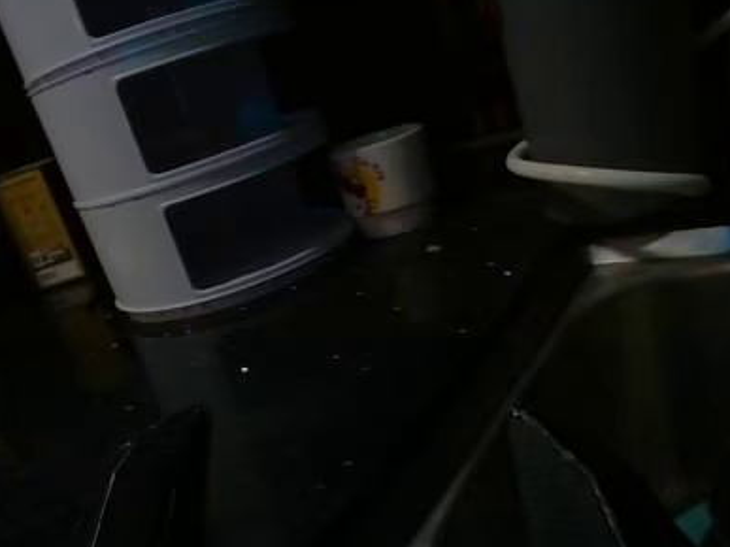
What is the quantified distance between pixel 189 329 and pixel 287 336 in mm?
104

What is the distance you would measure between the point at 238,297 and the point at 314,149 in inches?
5.13

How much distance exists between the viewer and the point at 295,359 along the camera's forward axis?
44.6cm

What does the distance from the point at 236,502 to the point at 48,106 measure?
38.1 centimetres

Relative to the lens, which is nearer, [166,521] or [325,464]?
[166,521]

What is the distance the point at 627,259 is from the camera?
1.673 feet

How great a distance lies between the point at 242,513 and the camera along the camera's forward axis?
30.0 centimetres

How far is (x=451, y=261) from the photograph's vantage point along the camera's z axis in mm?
531

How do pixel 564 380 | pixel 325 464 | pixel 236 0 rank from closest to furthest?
pixel 325 464 → pixel 564 380 → pixel 236 0

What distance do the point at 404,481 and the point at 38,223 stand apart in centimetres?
67.9

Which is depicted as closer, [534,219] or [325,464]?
[325,464]

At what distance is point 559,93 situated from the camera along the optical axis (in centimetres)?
49.3

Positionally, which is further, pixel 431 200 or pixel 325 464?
pixel 431 200

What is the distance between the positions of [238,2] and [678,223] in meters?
0.332

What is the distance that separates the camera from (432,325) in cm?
43.8

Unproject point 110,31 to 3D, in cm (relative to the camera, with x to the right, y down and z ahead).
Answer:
(-17.8, -16.9, 53.0)

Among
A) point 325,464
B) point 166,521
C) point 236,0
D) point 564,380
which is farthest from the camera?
point 236,0

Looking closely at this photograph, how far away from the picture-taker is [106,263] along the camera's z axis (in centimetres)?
61.2

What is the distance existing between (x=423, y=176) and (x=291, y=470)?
0.354 metres

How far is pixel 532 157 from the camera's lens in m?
0.536

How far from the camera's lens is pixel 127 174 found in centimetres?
55.3

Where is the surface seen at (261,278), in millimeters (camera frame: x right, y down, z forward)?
(-81, 3, 582)

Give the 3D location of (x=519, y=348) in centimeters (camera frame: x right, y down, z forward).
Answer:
(8.2, 4.0, 42.2)
